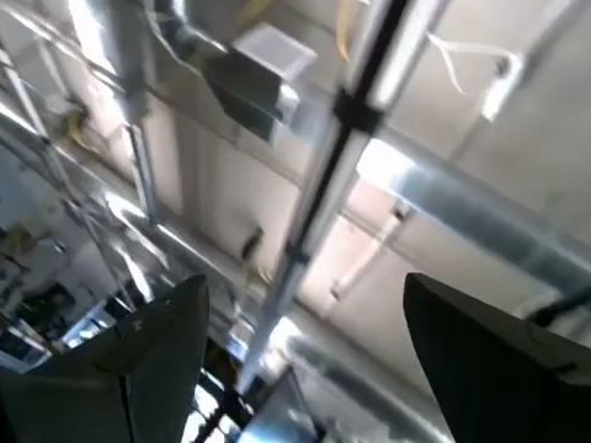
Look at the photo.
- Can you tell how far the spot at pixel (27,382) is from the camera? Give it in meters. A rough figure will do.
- Depth: 0.04 meters.
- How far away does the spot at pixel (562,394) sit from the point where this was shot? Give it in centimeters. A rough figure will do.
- 6 centimeters from the camera.
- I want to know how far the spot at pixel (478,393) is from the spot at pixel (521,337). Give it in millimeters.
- roughly 14 millimeters
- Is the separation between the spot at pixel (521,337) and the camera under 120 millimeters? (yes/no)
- Yes
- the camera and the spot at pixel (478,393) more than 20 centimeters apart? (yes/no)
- No
